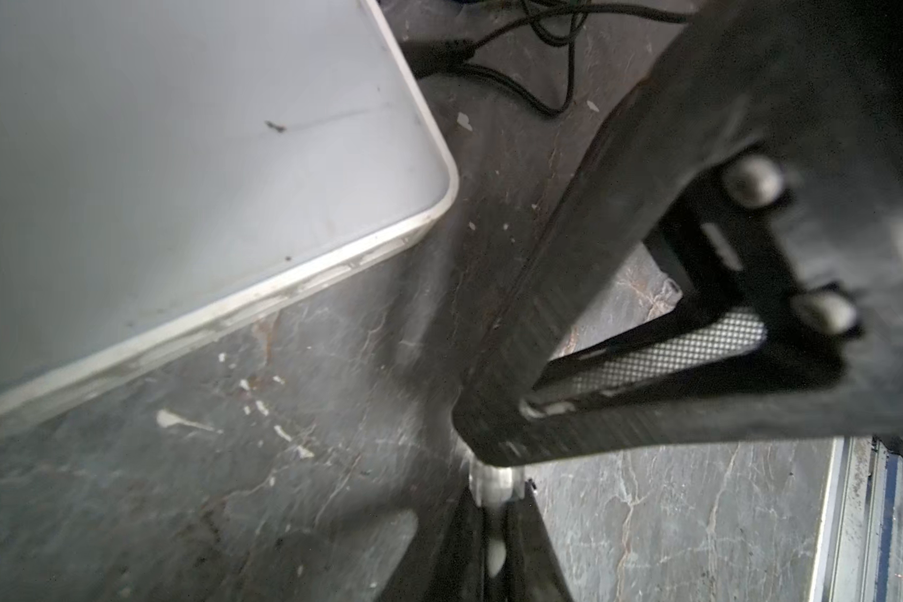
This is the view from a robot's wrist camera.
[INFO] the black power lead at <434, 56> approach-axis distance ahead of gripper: 5.5 centimetres.
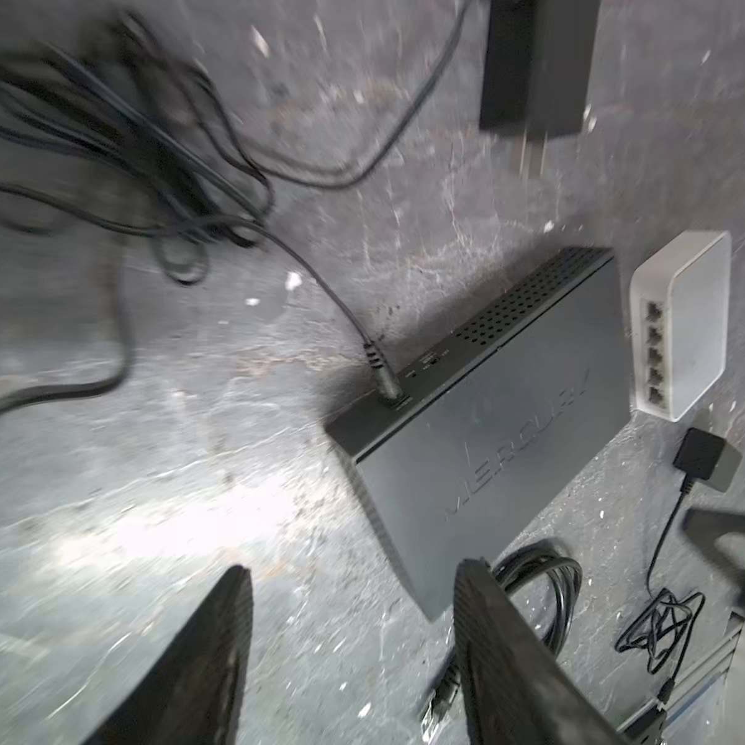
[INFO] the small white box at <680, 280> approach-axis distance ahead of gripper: 17.2 centimetres.
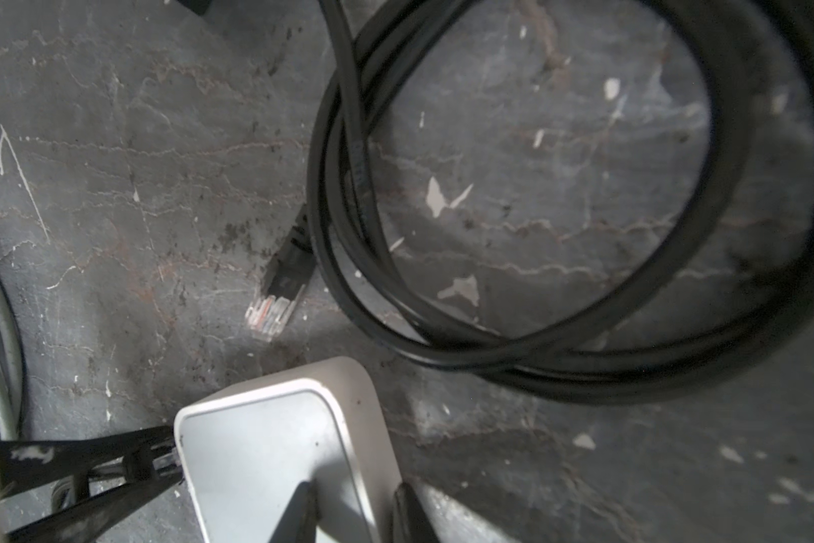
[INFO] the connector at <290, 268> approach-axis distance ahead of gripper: 3.6 centimetres.
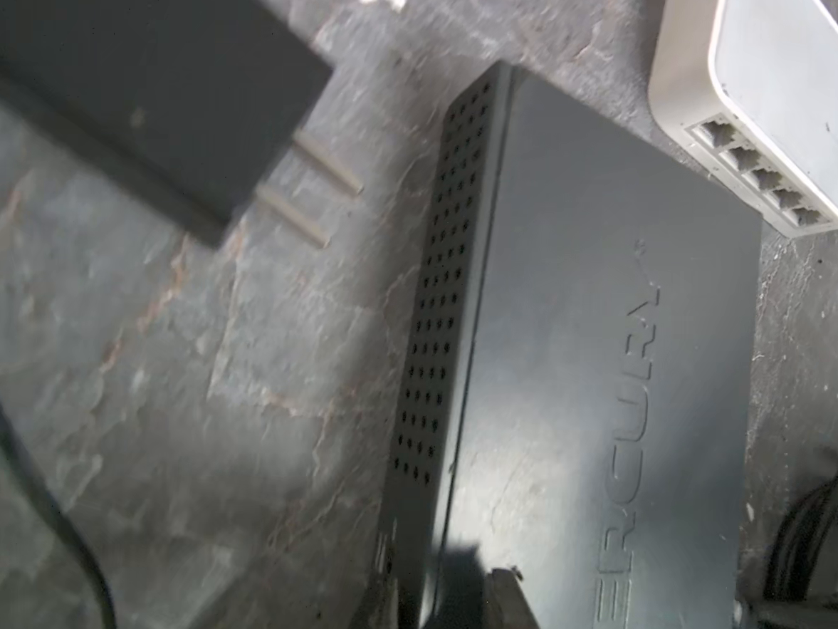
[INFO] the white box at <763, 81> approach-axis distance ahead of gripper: 11.4 centimetres.
